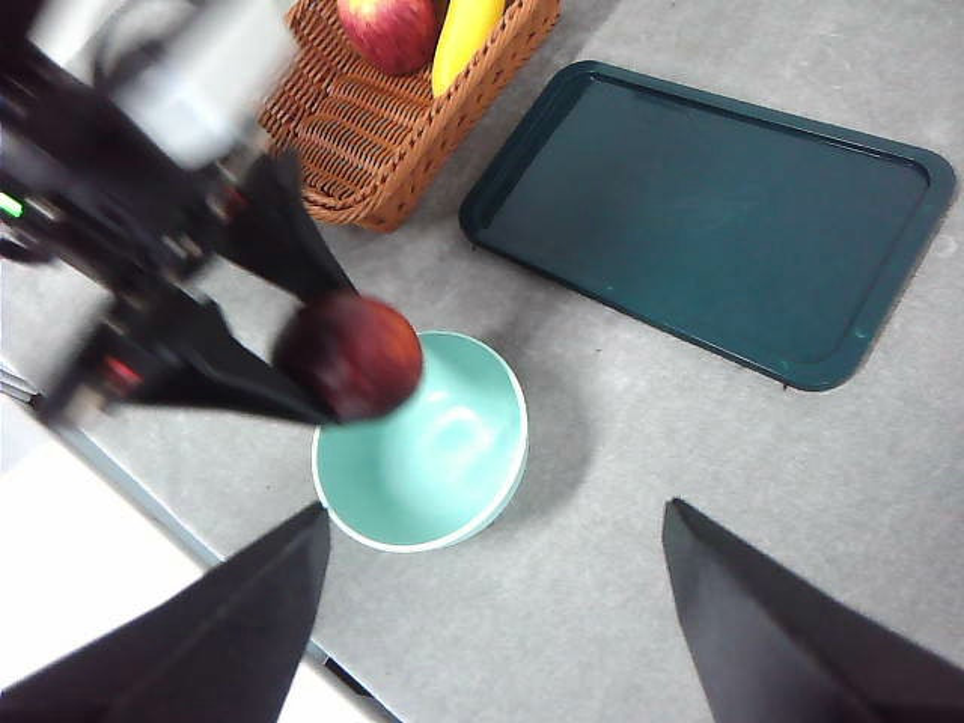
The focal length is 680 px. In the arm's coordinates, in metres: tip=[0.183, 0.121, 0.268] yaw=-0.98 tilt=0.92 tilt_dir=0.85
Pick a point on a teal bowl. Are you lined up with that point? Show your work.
Teal bowl: at (430, 454)
Where the gripper would land if lowered vertically: (655, 659)
Error right in the image ≈ -0.120 m
Error up in the image ≈ 0.114 m
Image right, in the arm's axes = (cos(yaw), sin(yaw)) = (cos(-0.98), sin(-0.98)) = (0.557, -0.830)
Image up, in the arm's axes = (-sin(yaw), cos(yaw)) = (0.830, 0.557)
Move = error right × image right + error up × image up = -0.120 × (0.557, -0.830) + 0.114 × (0.830, 0.557) = (0.028, 0.163) m
New position = tip + move = (0.183, 0.121) + (0.028, 0.163) = (0.211, 0.284) m
Length of the move = √(0.028² + 0.163²) = 0.165 m
Lined up (within 0.02 m)? 0.165 ≥ 0.02, so no
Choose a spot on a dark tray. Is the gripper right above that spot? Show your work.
Dark tray: at (710, 210)
Where the gripper would land if lowered vertically: (655, 659)
Error right in the image ≈ 0.062 m
Error up in the image ≈ 0.250 m
Image right, in the arm's axes = (cos(yaw), sin(yaw)) = (cos(-0.98), sin(-0.98)) = (0.557, -0.830)
Image up, in the arm's axes = (-sin(yaw), cos(yaw)) = (0.830, 0.557)
Move = error right × image right + error up × image up = 0.062 × (0.557, -0.830) + 0.250 × (0.830, 0.557) = (0.242, 0.088) m
New position = tip + move = (0.183, 0.121) + (0.242, 0.088) = (0.425, 0.209) m
Length of the move = √(0.242² + 0.088²) = 0.258 m
Lined up (within 0.02 m)? 0.258 ≥ 0.02, so no
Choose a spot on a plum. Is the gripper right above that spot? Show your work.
Plum: at (353, 354)
Where the gripper would land if lowered vertically: (655, 659)
Error right in the image ≈ -0.086 m
Error up in the image ≈ 0.094 m
Image right, in the arm's axes = (cos(yaw), sin(yaw)) = (cos(-0.98), sin(-0.98)) = (0.557, -0.830)
Image up, in the arm's axes = (-sin(yaw), cos(yaw)) = (0.830, 0.557)
Move = error right × image right + error up × image up = -0.086 × (0.557, -0.830) + 0.094 × (0.830, 0.557) = (0.030, 0.124) m
New position = tip + move = (0.183, 0.121) + (0.030, 0.124) = (0.213, 0.245) m
Length of the move = √(0.030² + 0.124²) = 0.128 m
Lined up (within 0.02 m)? 0.128 ≥ 0.02, so no
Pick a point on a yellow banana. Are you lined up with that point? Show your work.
Yellow banana: at (463, 35)
Where the gripper would land if lowered vertically: (655, 659)
Error right in the image ≈ -0.080 m
Error up in the image ≈ 0.390 m
Image right, in the arm's axes = (cos(yaw), sin(yaw)) = (cos(-0.98), sin(-0.98)) = (0.557, -0.830)
Image up, in the arm's axes = (-sin(yaw), cos(yaw)) = (0.830, 0.557)
Move = error right × image right + error up × image up = -0.080 × (0.557, -0.830) + 0.390 × (0.830, 0.557) = (0.279, 0.284) m
New position = tip + move = (0.183, 0.121) + (0.279, 0.284) = (0.462, 0.405) m
Length of the move = √(0.279² + 0.284²) = 0.398 m
Lined up (within 0.02 m)? 0.398 ≥ 0.02, so no
